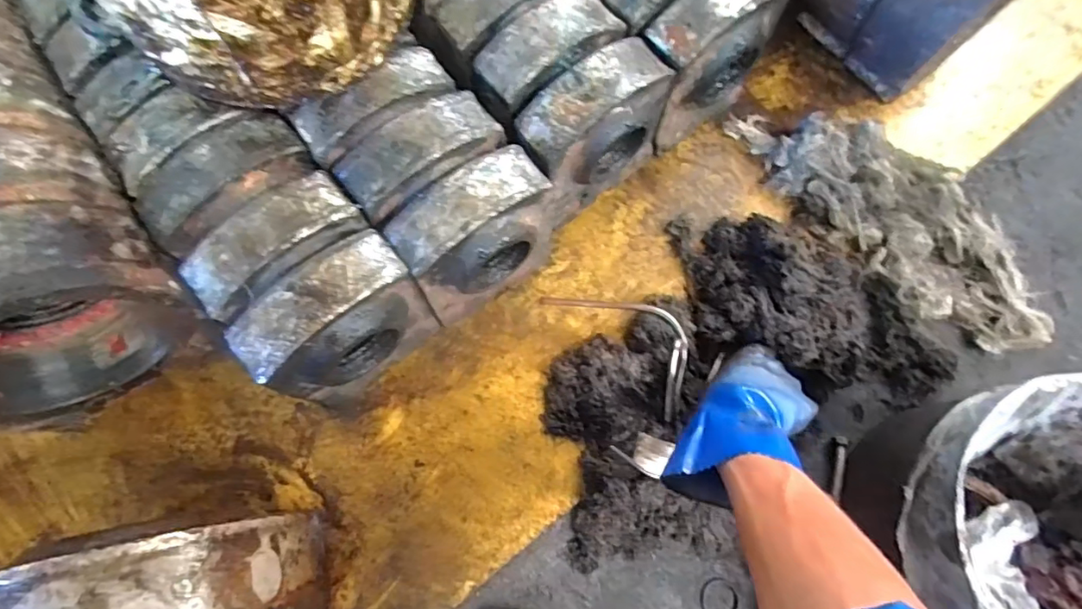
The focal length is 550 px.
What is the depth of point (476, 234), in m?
0.555
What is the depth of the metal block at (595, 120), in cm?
63.8
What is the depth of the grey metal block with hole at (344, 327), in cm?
56.8
